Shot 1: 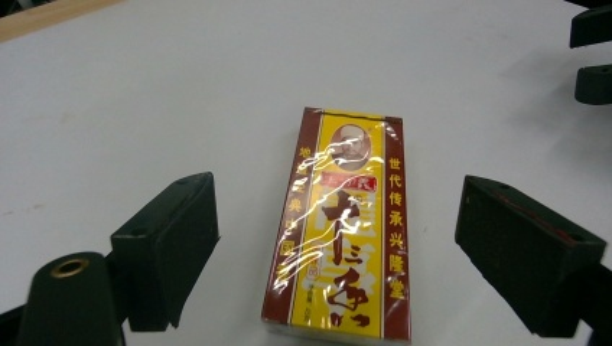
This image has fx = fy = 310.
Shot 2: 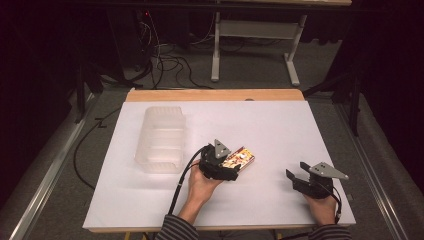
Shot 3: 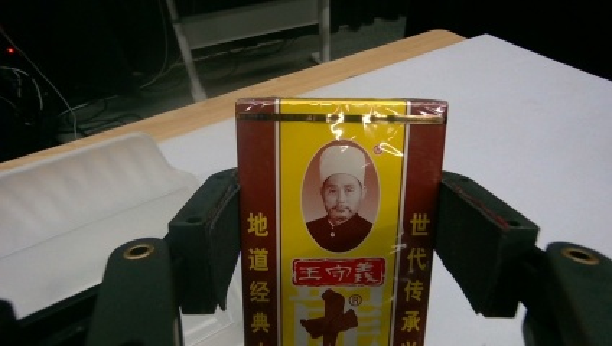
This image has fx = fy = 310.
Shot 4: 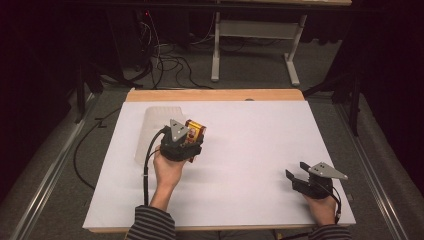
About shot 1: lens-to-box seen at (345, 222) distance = 14 cm.
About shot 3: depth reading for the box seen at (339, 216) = 9 cm.
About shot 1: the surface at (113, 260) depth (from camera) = 6 cm.
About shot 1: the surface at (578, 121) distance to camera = 22 cm.
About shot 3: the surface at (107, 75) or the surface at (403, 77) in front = The surface at (403, 77).
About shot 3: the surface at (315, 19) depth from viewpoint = 156 cm.
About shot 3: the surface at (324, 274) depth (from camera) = 9 cm.
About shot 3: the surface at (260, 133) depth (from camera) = 8 cm.
